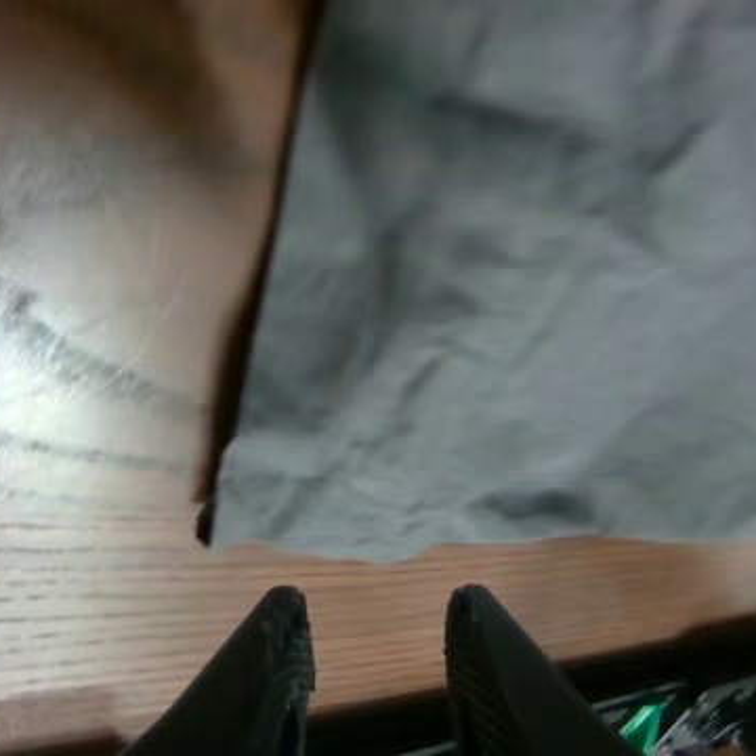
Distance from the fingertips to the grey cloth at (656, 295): 14.2 centimetres.
